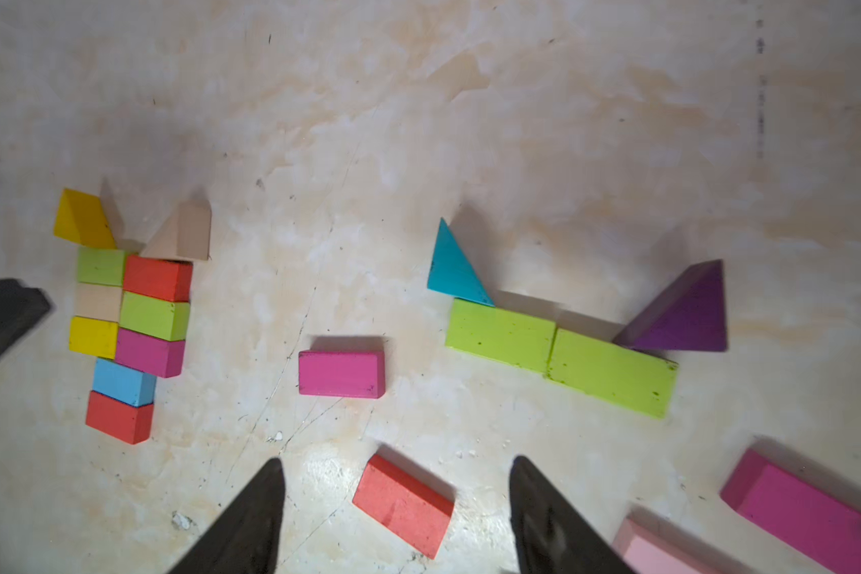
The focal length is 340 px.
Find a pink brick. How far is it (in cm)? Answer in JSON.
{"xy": [665, 566], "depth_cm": 17.6}
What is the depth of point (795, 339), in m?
0.18
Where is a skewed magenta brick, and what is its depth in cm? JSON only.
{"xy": [334, 374], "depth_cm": 23.5}
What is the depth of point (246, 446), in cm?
27.1
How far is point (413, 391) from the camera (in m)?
0.23
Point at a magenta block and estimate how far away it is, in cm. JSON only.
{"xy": [151, 355], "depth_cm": 28.5}
